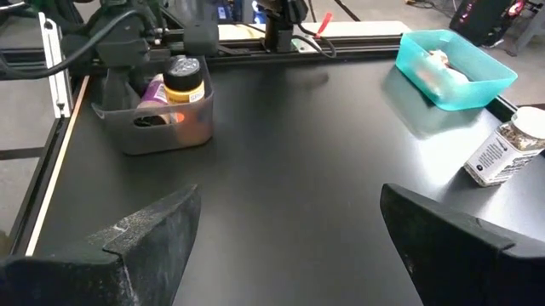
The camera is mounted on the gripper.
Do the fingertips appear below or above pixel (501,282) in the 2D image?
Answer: Above.
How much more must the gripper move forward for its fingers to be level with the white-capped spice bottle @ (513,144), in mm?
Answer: About 217 mm.
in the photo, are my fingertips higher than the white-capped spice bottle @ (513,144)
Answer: No.
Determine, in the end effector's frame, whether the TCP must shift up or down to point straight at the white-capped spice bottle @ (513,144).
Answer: Down.
